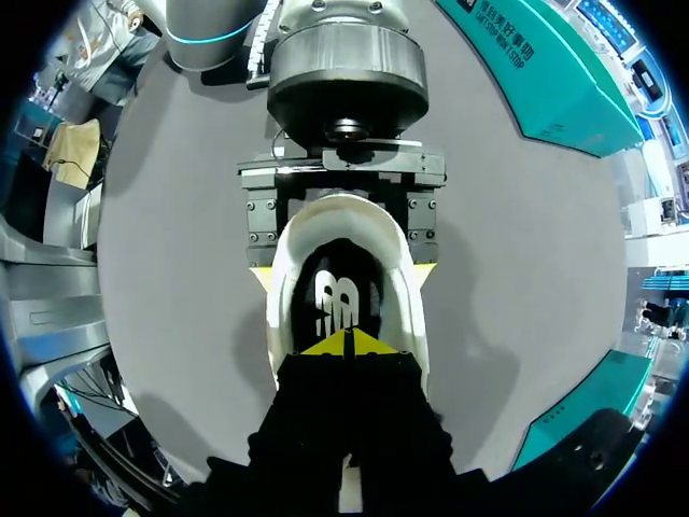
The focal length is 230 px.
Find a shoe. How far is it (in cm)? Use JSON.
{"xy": [342, 264], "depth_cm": 14.5}
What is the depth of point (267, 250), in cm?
13.6
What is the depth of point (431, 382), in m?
0.18
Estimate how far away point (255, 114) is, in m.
0.20
